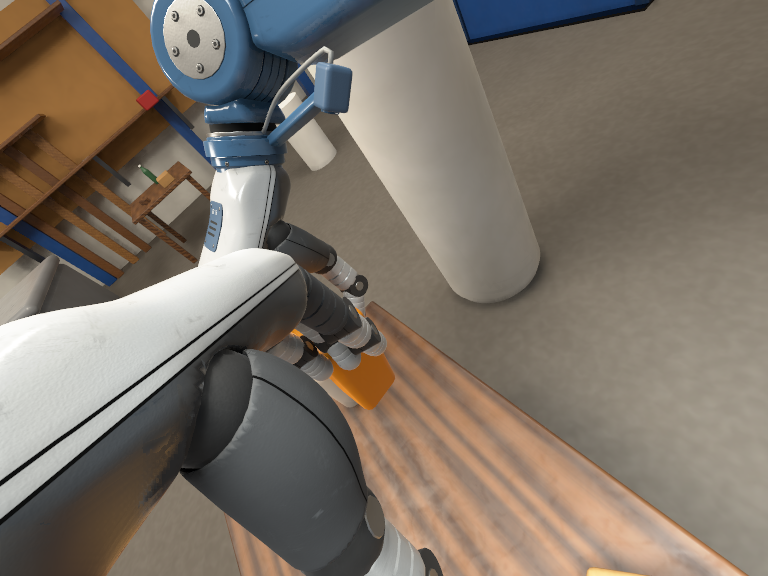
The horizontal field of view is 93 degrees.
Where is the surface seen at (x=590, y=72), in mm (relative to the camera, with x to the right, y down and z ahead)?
(1425, -1487, 2527)

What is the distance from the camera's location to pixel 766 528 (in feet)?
3.103

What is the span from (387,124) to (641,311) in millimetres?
1189

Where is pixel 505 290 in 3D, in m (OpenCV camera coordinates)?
(0.563, 0.012, 1.698)

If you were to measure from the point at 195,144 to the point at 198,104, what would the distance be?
670 millimetres

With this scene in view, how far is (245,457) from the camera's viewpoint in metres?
0.092

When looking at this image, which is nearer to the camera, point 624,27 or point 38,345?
point 38,345

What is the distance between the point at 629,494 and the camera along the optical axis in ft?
1.740

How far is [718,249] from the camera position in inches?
55.57

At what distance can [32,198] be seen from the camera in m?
4.800

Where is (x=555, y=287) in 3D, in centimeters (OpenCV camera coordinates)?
(78.4, -0.2, 167.4)

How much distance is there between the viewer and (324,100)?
0.222 m

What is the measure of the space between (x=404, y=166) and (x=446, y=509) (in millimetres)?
1008

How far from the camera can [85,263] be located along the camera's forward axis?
5294 mm

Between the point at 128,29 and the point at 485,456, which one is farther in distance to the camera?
the point at 128,29

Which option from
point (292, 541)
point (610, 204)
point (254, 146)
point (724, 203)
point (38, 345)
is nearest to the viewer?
point (38, 345)

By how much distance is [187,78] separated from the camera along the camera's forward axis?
261 mm

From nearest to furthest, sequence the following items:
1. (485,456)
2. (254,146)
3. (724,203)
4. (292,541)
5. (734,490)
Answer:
1. (292,541)
2. (254,146)
3. (485,456)
4. (734,490)
5. (724,203)

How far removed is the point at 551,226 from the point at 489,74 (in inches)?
83.78

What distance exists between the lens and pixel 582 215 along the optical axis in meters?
1.838

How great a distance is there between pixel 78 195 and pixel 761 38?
6833mm

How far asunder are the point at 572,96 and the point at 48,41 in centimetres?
586.6

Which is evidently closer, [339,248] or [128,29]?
[339,248]
